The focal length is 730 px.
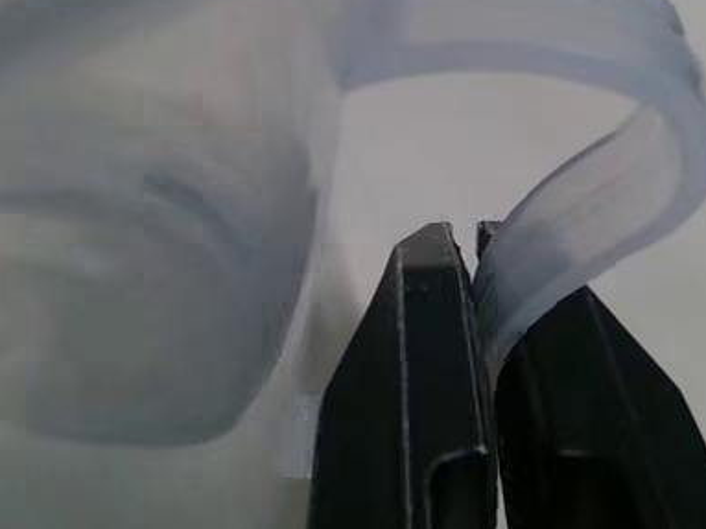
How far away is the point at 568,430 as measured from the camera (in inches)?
2.48

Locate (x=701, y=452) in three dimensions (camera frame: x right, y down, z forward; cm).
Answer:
(3.0, 1.6, 6.3)

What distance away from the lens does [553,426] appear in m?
0.063

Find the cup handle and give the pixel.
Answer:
[601, 166]

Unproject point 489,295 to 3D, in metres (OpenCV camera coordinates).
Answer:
(0.014, 0.003, 0.077)

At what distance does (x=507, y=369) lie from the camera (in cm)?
6.9

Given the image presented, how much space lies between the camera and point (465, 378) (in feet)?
0.215

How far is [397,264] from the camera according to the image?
0.264 feet

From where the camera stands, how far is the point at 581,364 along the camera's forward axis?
6.7cm

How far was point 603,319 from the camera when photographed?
2.83 inches

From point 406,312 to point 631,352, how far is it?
22mm

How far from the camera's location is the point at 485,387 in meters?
0.066
